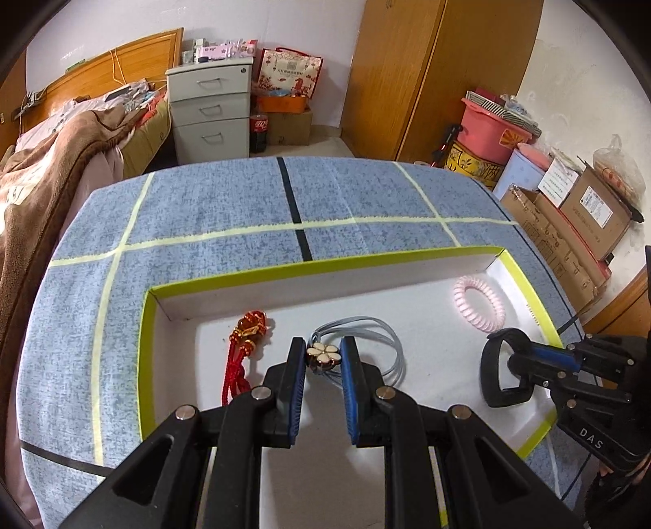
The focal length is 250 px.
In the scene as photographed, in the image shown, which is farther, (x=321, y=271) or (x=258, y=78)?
(x=258, y=78)

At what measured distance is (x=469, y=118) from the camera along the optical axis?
0.713 m

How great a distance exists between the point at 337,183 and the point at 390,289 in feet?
0.432

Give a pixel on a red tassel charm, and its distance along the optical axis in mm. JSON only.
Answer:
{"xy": [244, 342], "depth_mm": 129}

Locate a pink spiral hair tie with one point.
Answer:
[480,303]

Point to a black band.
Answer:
[494,366]

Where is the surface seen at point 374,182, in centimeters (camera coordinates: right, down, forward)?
(5.8, -10.8, 25.7)

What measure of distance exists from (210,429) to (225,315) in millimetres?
87

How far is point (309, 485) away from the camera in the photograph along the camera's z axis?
92mm

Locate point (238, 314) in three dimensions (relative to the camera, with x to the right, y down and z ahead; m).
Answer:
(-0.050, 0.021, 0.143)

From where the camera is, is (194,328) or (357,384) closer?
(357,384)

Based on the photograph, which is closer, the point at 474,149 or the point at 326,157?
the point at 326,157

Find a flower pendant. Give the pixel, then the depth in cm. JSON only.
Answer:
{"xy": [322, 353], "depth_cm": 12.1}

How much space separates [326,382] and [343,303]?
0.053m

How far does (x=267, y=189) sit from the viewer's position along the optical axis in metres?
0.223

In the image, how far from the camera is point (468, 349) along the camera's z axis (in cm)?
15.1

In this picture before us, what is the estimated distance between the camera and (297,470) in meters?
0.097

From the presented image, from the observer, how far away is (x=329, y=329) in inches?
5.79

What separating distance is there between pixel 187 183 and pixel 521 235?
425mm

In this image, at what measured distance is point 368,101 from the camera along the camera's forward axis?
3.417ft

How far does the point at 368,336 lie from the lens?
0.148 m
